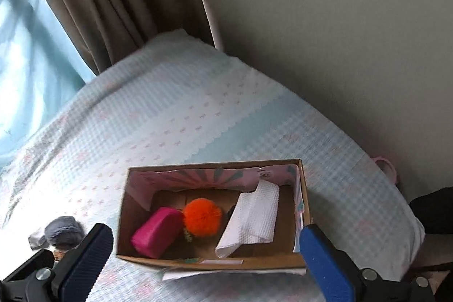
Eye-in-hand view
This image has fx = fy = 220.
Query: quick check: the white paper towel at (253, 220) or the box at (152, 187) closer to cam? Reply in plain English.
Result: Going with the white paper towel.
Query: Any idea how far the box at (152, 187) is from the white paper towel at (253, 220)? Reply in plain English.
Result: Looks like 22.4 centimeters.
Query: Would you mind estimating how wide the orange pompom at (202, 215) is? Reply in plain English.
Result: Probably around 6.8 centimeters.
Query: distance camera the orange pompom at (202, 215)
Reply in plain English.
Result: Depth: 38.4 centimeters.
